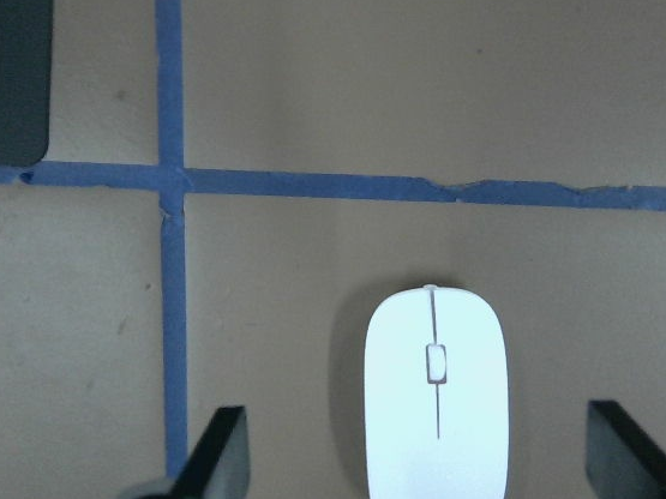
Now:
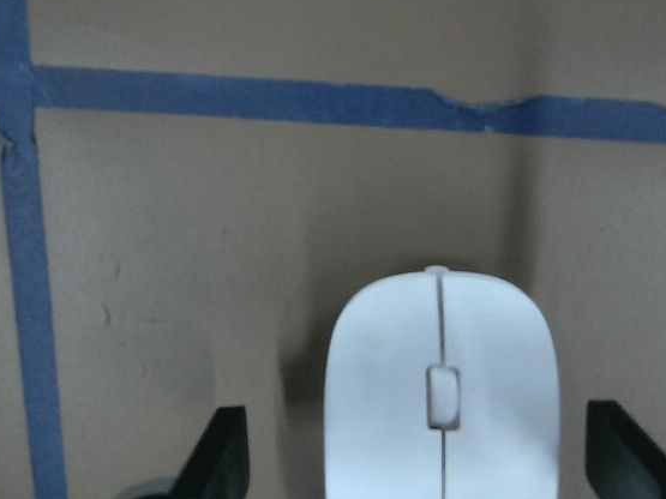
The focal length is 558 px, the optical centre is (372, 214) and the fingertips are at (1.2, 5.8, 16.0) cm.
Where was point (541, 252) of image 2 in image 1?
[494, 275]
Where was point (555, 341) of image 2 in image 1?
[503, 330]
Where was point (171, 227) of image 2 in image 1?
[264, 264]
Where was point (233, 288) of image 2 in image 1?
[302, 302]
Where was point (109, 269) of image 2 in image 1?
[225, 292]
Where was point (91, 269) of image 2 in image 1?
[213, 292]
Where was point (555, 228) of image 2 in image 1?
[501, 260]
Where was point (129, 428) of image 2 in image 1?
[231, 397]
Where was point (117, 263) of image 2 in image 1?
[230, 288]
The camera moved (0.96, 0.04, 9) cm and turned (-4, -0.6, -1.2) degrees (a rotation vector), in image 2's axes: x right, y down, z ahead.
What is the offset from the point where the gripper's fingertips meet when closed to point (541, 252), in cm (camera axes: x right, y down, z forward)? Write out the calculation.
Match in image 1: (494, 275)
Lens distortion: small
Without the rotation = (494, 275) rotated by (4, 0.6, 1.2) degrees = (499, 239)
Parallax in x = 499 - 541 = -42 px
Pixels from centre = 499 - 372 = 127 px
Depth = (focal length * move right - pixels from centre * move ahead) / parallax = (558 * 0.96 - 127 * 9) / (-42) = (535.68 - 1143) / (-42) = -607.32 / (-42) = 14.5 cm
Right of the camera = (x - centre x) * depth / focal length = (541 - 372) * 14.5 / 558 = 4.4 cm
Down from the camera = (y - centre y) * depth / focal length = (252 - 214) * 14.5 / 558 = 1.0 cm
From the fingertips = (right, down, depth) - fingertips = (4.4, 1.0, 14.5) - (1.2, 5.8, 16.0) = (3.2, -4.8, -1.5) cm
If I closed now, would that point be between the fingertips? no
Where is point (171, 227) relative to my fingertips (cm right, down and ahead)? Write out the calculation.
Match in image 1: (264, 264)
Lens distortion: small
Without the rotation = (264, 264) rotated by (4, 0.6, 1.2) degrees = (270, 223)
Parallax in x = 270 - 171 = 99 px
Pixels from centre = 270 - 372 = -102 px
Depth = (focal length * move right - pixels from centre * move ahead) / parallax = (558 * 0.96 - (-102) * 9) / 99 = (535.68 - (-918)) / 99 = 1453.68 / 99 = 14.7 cm
Right of the camera = (x - centre x) * depth / focal length = (171 - 372) * 14.7 / 558 = -5.3 cm
Down from the camera = (y - centre y) * depth / focal length = (227 - 214) * 14.7 / 558 = 0.3 cm
From the fingertips = (right, down, depth) - fingertips = (-5.3, 0.3, 14.7) - (1.2, 5.8, 16.0) = (-6.5, -5.5, -1.3) cm
If I closed now, would that point be between the fingertips? no
